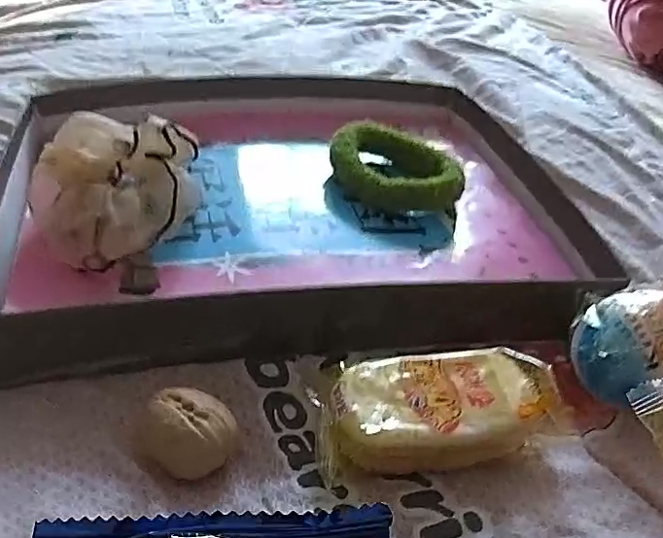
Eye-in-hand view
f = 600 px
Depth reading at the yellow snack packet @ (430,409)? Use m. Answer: roughly 0.201 m
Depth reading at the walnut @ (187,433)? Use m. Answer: roughly 0.186 m
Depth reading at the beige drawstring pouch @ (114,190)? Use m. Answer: roughly 0.271 m
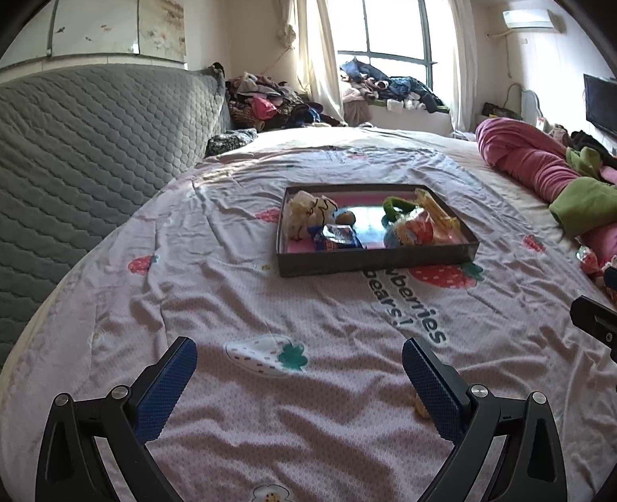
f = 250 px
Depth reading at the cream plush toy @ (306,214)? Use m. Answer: roughly 0.386 m
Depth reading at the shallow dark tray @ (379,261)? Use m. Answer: roughly 0.317 m
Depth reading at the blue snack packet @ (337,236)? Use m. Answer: roughly 0.343 m
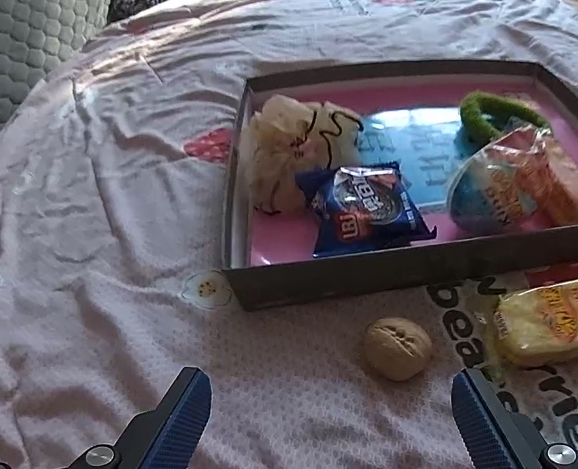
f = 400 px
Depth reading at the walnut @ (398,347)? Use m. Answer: roughly 0.180 m
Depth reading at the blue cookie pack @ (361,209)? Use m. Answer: roughly 0.230 m
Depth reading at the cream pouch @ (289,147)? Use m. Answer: roughly 0.272 m
